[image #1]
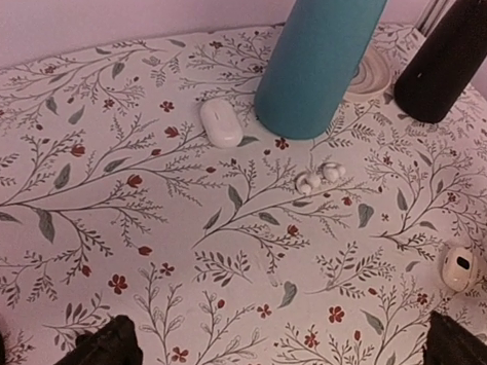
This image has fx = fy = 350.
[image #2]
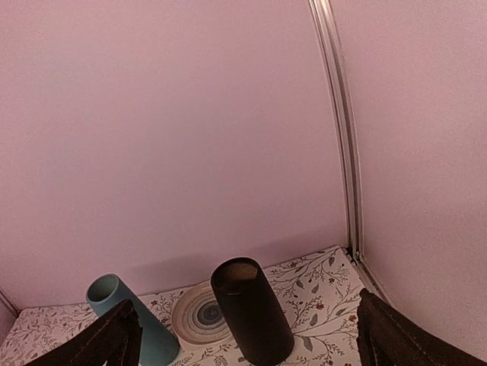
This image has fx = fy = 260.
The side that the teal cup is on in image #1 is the right.
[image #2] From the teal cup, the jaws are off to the right as seen in the photo.
